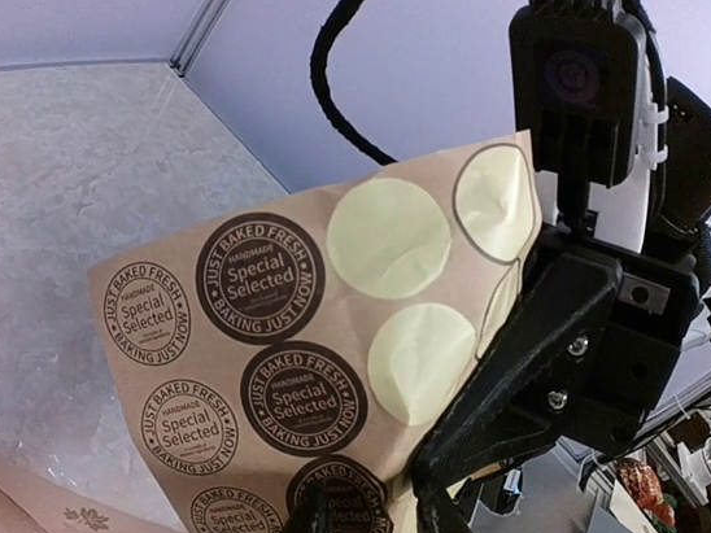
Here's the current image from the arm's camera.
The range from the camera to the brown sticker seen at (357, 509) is 9.0 cm.
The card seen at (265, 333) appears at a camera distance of 9.0 cm.
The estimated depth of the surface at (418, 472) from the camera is 8.9 cm.
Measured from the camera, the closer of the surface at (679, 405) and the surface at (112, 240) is the surface at (112, 240).
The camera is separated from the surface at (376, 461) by 8.8 cm.
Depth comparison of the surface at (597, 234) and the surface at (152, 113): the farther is the surface at (152, 113).
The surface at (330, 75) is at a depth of 66.9 cm.
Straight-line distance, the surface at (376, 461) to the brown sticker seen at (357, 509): 1.3 cm.
